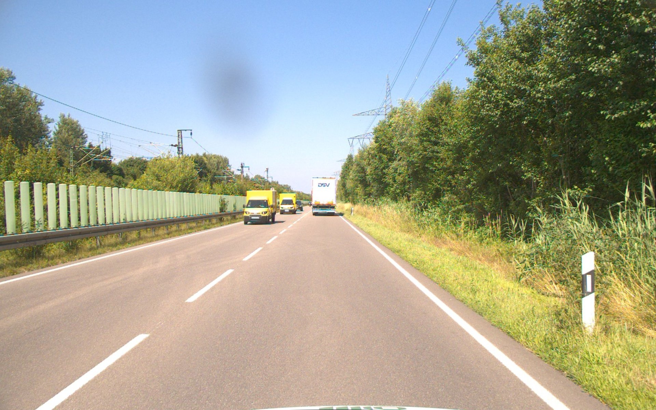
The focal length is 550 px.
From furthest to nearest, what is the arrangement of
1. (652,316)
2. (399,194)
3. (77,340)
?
(399,194) → (652,316) → (77,340)

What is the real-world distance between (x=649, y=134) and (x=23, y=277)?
13.4 m

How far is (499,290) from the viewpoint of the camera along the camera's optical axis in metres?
9.35

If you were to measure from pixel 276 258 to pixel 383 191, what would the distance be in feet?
137

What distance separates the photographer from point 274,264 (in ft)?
44.2

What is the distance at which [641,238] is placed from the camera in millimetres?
8178

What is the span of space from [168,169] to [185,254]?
24976 millimetres

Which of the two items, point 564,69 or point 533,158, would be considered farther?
point 533,158

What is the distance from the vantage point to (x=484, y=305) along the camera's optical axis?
786 cm

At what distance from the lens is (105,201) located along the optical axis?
60.6 ft

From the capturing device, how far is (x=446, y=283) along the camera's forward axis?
10.2 metres

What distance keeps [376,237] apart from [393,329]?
1661cm

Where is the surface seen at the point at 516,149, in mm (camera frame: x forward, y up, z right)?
(18088, 1631, 5993)

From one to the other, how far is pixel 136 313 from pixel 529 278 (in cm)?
756

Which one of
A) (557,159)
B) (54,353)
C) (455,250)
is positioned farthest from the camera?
(455,250)

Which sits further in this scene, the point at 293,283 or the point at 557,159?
the point at 557,159

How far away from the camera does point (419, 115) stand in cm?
3083

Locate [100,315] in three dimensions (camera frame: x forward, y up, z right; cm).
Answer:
(744, -146, -314)

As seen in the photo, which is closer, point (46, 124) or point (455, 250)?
point (455, 250)

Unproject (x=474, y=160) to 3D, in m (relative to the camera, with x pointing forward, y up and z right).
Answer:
(23.93, 1.71, 6.12)

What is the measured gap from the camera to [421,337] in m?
6.34

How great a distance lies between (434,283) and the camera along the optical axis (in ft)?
34.5

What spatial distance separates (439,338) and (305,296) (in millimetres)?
3304
